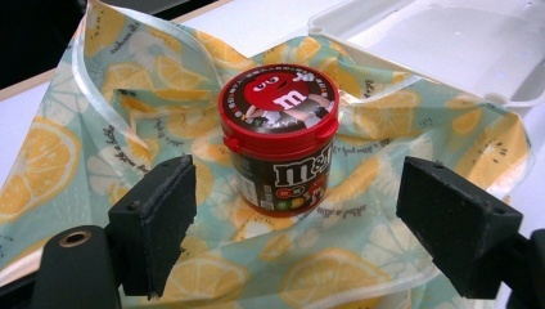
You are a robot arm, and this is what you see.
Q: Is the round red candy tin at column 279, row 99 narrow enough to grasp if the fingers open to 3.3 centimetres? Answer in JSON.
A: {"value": false}
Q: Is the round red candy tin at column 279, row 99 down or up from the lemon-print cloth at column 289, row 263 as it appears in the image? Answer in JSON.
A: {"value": "up"}
